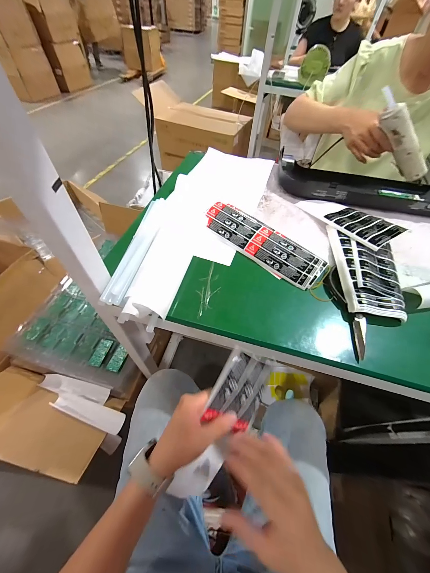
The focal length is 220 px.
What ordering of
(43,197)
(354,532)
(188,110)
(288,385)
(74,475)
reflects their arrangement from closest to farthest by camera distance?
(43,197) < (74,475) < (354,532) < (288,385) < (188,110)

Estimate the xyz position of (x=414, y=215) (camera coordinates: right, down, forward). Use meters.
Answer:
(0.500, -0.179, 0.555)

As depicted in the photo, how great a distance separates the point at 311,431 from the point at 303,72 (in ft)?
6.188

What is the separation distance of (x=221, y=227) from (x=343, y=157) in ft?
2.044

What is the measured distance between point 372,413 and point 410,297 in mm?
775

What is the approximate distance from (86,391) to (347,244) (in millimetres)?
905

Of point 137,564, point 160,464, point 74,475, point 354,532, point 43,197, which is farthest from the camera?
point 354,532

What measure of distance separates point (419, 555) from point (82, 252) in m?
1.179

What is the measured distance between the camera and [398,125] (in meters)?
0.462

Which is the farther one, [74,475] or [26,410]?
[26,410]

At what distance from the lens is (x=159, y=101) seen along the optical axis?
1.994m

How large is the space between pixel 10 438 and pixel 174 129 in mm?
2141

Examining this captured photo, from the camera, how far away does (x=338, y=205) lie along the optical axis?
0.525 m

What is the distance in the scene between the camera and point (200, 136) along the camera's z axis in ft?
5.918

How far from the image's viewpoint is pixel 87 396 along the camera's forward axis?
75.6 cm

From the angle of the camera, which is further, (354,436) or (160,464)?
(354,436)

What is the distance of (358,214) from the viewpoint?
0.490 m

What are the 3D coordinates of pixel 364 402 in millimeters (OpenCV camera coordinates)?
(623, 485, 923)

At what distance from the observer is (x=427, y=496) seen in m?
0.663

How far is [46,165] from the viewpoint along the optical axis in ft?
0.755

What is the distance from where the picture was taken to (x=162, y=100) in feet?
6.529

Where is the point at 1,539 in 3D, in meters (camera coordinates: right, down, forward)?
(-0.666, 0.789, 0.691)

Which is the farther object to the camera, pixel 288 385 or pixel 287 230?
pixel 288 385
